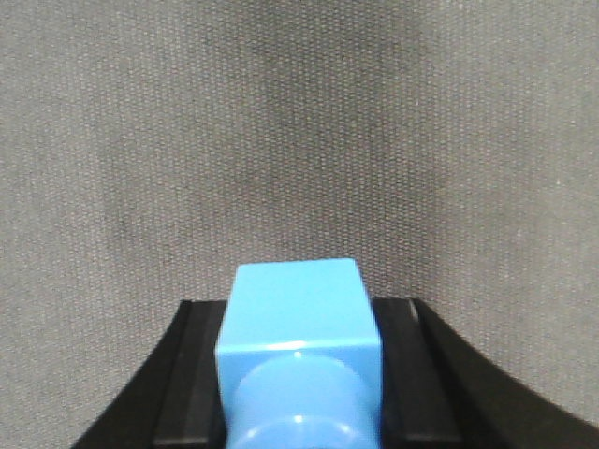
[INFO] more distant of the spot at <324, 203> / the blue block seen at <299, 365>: the spot at <324, 203>
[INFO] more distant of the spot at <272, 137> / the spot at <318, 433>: the spot at <272, 137>
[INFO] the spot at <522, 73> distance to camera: 173 mm
